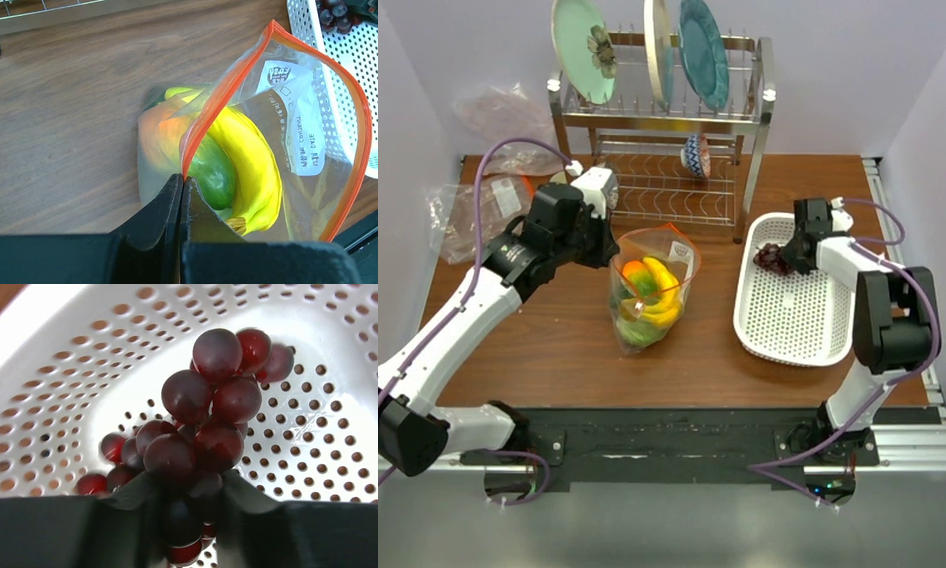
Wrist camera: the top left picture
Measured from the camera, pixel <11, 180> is 34.6 cm away.
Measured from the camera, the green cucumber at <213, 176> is 25.9 cm away.
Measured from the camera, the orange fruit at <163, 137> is 25.9 cm away.
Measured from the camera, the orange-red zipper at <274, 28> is 17.6 cm away.
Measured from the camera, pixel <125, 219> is 37.2 cm away.
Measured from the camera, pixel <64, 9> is 30.1 cm away.
